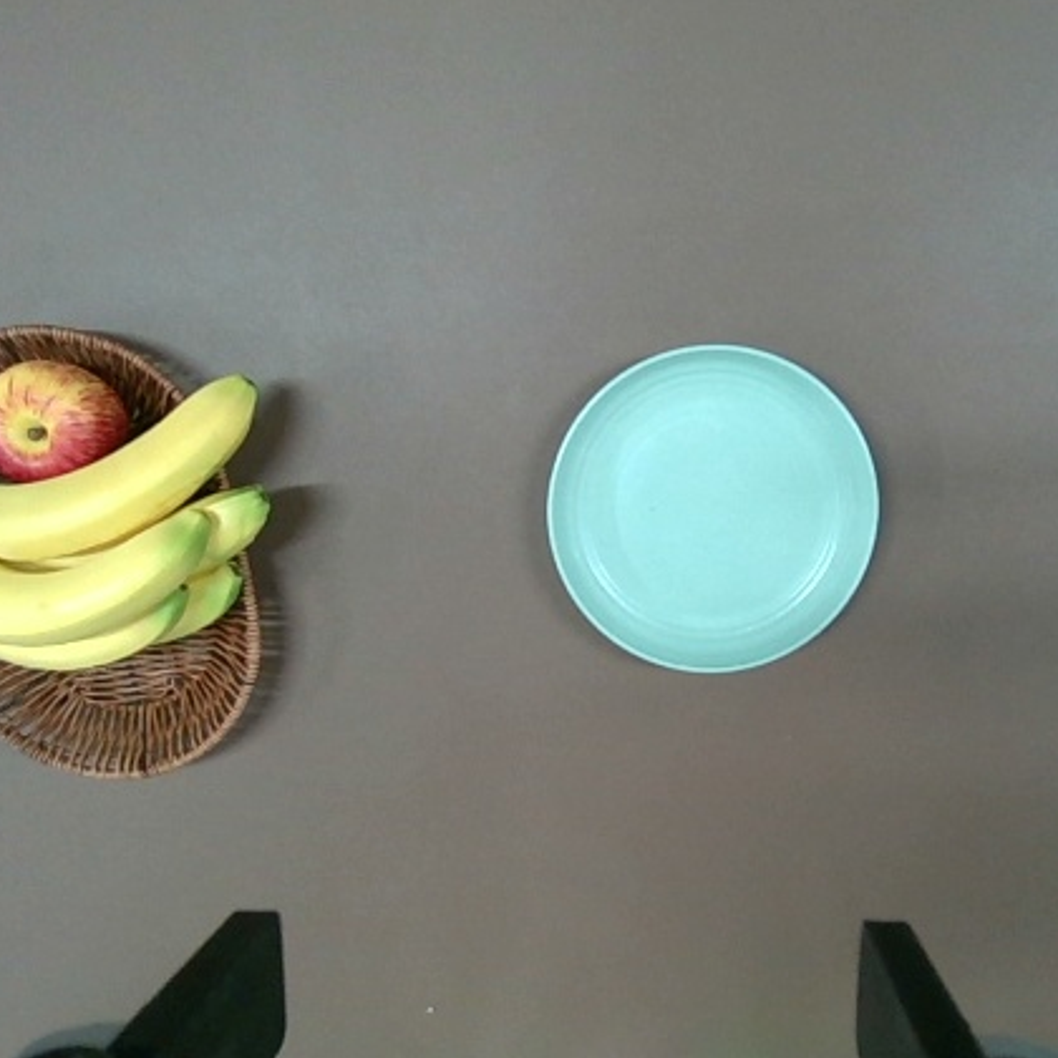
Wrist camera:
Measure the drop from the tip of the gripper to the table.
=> 464 mm
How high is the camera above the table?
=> 609 mm
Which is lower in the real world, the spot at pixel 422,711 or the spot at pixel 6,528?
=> The spot at pixel 422,711
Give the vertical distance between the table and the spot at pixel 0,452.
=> 73 mm
